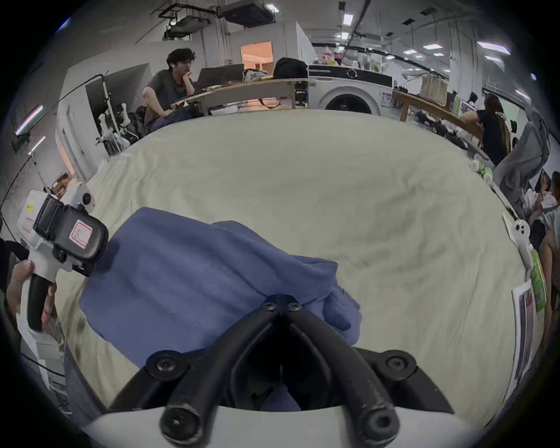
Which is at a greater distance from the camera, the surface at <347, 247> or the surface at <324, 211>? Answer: the surface at <324, 211>
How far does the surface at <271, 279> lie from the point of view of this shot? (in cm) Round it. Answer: 12 cm
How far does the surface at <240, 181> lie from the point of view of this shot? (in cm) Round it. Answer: 24 cm
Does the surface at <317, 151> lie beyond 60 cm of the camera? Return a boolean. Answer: false
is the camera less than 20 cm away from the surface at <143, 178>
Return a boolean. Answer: false
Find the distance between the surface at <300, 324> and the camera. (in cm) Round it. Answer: 7 cm
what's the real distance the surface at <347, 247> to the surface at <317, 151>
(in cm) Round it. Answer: 21 cm
